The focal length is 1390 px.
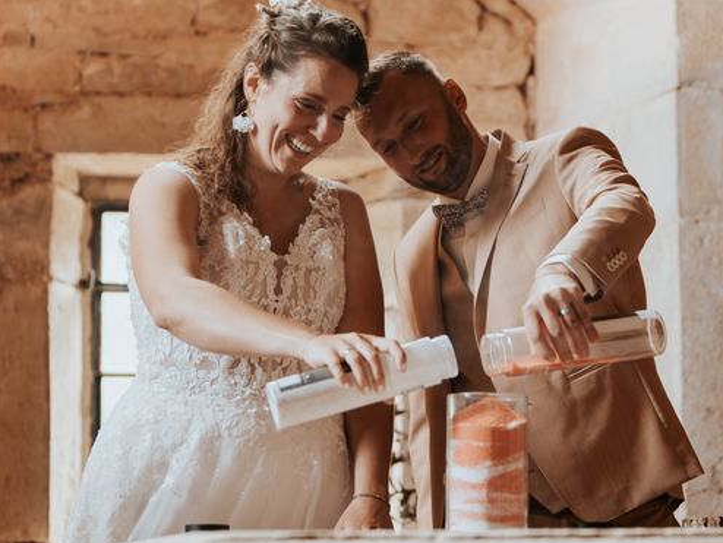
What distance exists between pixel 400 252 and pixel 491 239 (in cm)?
18

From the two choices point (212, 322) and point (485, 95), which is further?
point (485, 95)

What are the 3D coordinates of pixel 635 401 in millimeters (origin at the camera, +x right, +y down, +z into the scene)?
(456, 216, 2302)

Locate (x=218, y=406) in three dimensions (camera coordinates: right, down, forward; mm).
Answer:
(-236, 223, 2314)

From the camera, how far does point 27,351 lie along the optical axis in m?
3.95

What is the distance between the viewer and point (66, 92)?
160 inches

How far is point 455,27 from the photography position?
4.20 metres

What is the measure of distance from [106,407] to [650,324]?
2729 millimetres

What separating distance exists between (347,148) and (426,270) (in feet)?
5.40

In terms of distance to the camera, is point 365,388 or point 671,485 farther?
point 671,485

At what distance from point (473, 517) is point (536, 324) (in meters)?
0.29

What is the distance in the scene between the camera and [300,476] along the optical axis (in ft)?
7.51

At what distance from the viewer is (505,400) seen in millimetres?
1620

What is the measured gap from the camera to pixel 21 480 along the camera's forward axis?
3.92 m

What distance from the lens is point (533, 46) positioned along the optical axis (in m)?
4.23

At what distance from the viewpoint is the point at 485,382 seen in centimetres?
240

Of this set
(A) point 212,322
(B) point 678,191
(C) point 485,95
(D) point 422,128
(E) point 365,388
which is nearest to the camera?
(E) point 365,388

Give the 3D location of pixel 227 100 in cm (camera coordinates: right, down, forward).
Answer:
(-23, -30, 241)

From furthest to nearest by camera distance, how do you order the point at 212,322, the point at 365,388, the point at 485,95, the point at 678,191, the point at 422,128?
the point at 485,95 → the point at 678,191 → the point at 422,128 → the point at 212,322 → the point at 365,388

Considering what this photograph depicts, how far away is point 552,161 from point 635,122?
4.52 ft

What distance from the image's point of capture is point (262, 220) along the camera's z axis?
2390 mm

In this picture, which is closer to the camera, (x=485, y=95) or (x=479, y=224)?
(x=479, y=224)

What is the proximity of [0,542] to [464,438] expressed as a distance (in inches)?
104
